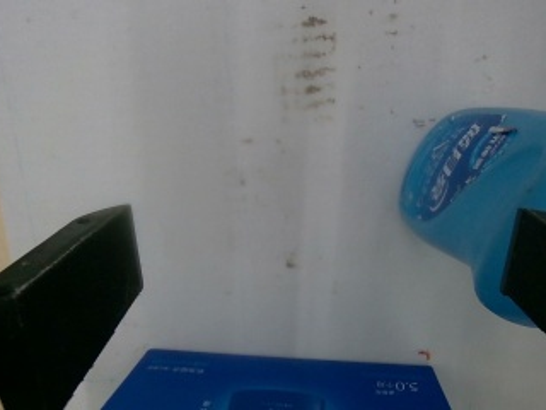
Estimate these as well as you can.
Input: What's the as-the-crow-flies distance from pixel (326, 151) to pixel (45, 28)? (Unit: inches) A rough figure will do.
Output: 9
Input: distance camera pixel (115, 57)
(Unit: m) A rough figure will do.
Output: 0.28
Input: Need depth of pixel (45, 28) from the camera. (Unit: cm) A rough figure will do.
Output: 28
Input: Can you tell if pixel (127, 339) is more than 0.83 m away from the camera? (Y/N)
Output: N
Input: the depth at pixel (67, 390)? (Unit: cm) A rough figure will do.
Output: 7
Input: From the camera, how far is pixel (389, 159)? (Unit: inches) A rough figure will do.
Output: 11
